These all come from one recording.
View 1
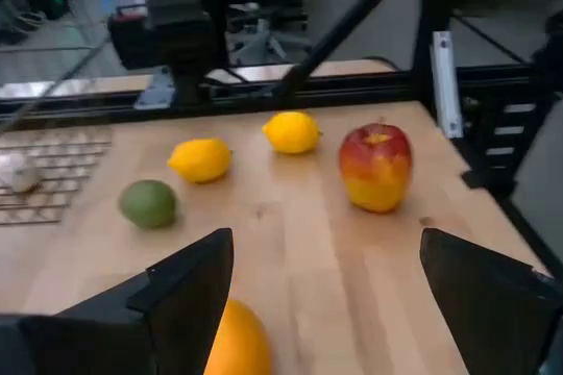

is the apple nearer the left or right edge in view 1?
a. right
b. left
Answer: a. right
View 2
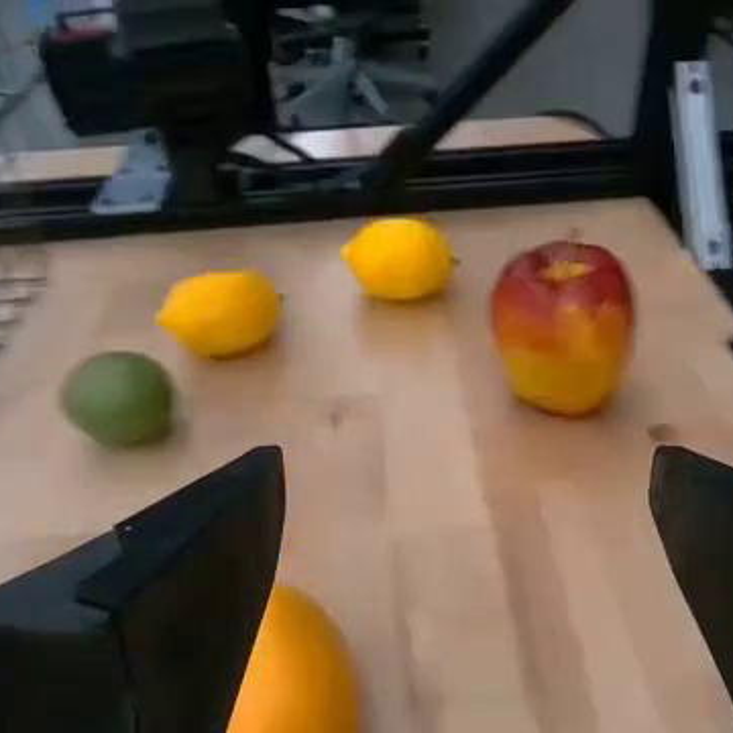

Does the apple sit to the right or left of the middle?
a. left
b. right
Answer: b. right
